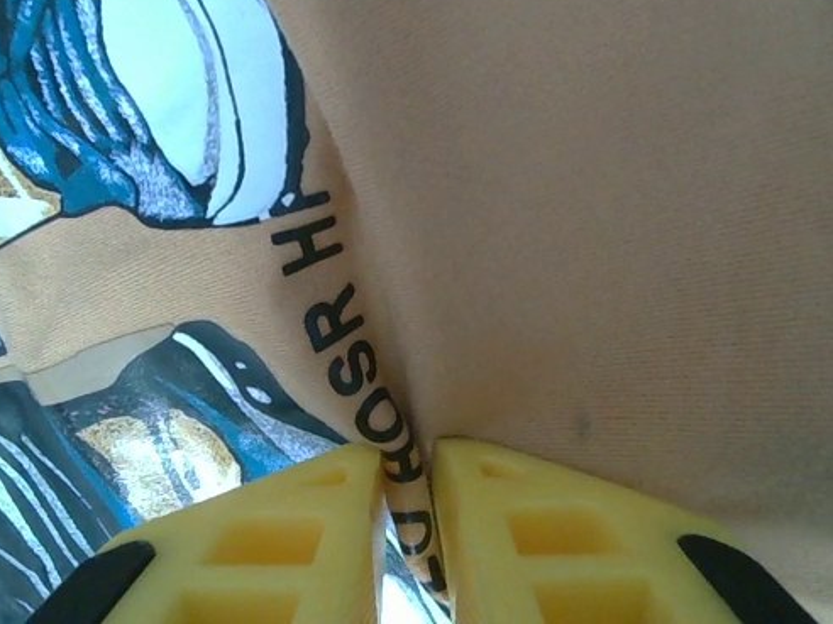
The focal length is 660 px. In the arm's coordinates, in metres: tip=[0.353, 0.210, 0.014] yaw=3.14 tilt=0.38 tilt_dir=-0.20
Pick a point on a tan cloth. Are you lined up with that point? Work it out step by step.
Tan cloth: pixel (622, 56)
Spot straight below the gripper: (416, 468)
Offset right in the image: about 0.023 m
Offset up in the image: about 0.057 m
Image right, in the arm's axes = (cos(yaw), sin(yaw)) = (cos(3.14), sin(3.14)) = (-1.000, 0.002)
Image up, in the arm's axes = (-sin(yaw), cos(yaw)) = (-0.002, -1.000)
Move = offset right * image right + offset up * image up = 0.023 * (-1.000, 0.002) + 0.057 * (-0.002, -1.000) = (-0.023, -0.057) m
New position = tip + move = (0.353, 0.210) + (-0.023, -0.057) = (0.330, 0.153) m
Distance to move = sqrt((-0.023)^2 + (-0.057)^2) = 0.061 m
Lined up (within 0.02 m)? 0.061 >= 0.02, so no
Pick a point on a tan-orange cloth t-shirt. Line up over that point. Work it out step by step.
Tan-orange cloth t-shirt: pixel (532, 125)
Spot straight below the gripper: (416, 468)
Offset right in the image: about 0.015 m
Offset up in the image: about 0.050 m
Image right, in the arm's axes = (cos(yaw), sin(yaw)) = (cos(3.14), sin(3.14)) = (-1.000, 0.002)
Image up, in the arm's axes = (-sin(yaw), cos(yaw)) = (-0.002, -1.000)
Move = offset right * image right + offset up * image up = 0.015 * (-1.000, 0.002) + 0.050 * (-0.002, -1.000) = (-0.015, -0.050) m
New position = tip + move = (0.353, 0.210) + (-0.015, -0.050) = (0.338, 0.160) m
Distance to move = sqrt((-0.015)^2 + (-0.050)^2) = 0.052 m
Already lined up (within 0.02 m)? 0.052 >= 0.02, so no
